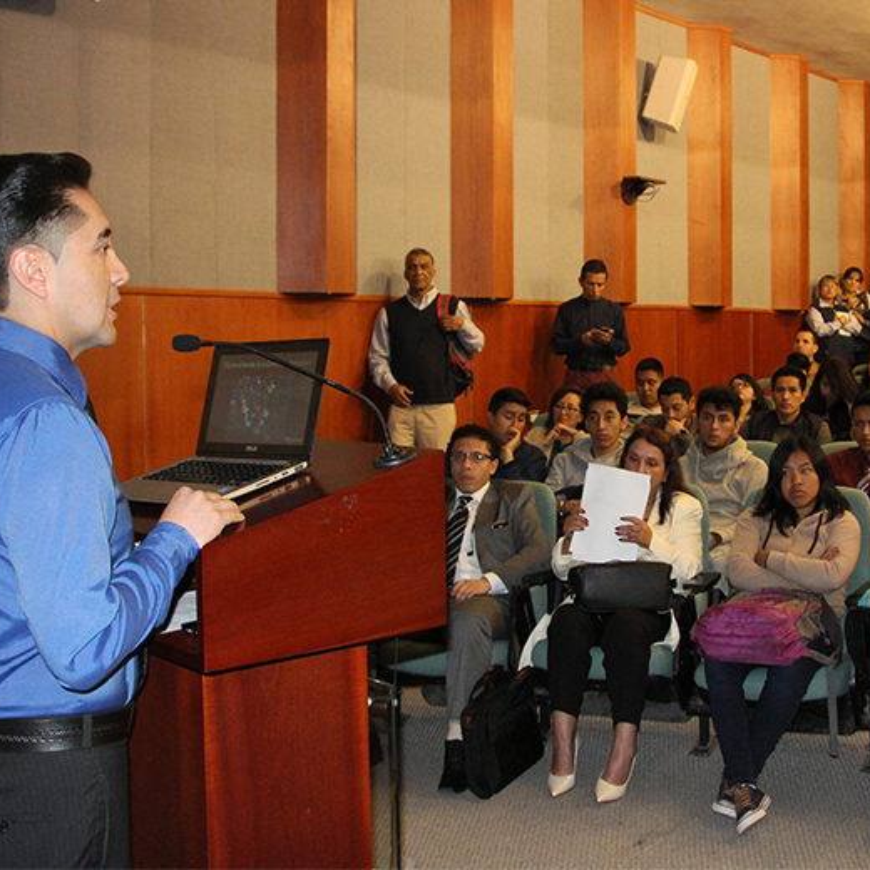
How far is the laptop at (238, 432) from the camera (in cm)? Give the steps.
Edge pixels: (124, 493), (328, 340)
Physical size: about 45.3 cm
Apparent size = sqrt((328 - 124)^2 + (493 - 340)^2) = 255 px
Focal length: about 1090 px
Depth = focal length * physical size / apparent size = 1090 * 45.3 / 255 = 193.6 cm
